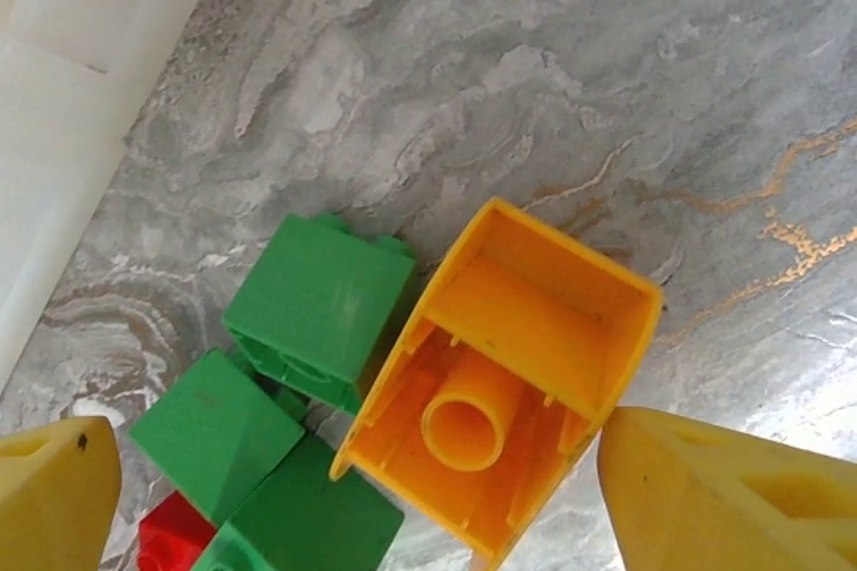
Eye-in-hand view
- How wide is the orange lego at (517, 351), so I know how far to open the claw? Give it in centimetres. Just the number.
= 3.1
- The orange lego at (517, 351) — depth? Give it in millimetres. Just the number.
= 93
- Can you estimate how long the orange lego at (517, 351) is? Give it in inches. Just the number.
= 2.0
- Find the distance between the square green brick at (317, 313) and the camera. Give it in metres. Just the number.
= 0.123
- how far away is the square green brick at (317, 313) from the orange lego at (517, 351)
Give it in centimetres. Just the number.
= 4.4
